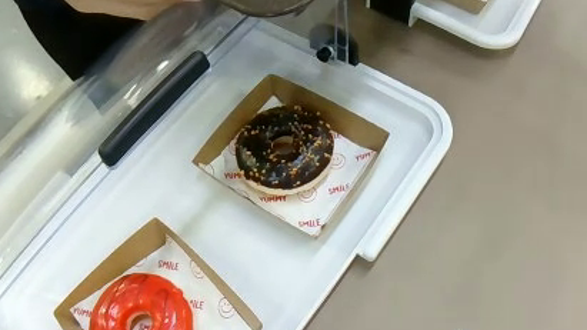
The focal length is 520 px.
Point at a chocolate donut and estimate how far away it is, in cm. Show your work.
Pixel: (286, 145)
Edges: (236, 150), (333, 150)
Apparent size = 333 - 236 = 97 px
Physical size: about 9.1 cm
Depth = focal length * physical size / apparent size = 520 * 9.1 / 97 = 48.8 cm
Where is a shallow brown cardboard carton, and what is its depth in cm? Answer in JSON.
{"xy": [152, 235], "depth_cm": 45.5}
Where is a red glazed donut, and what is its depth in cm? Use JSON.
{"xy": [136, 295], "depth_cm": 42.2}
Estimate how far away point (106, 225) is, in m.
0.486
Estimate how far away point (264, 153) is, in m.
0.482
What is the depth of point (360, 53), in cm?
57.2
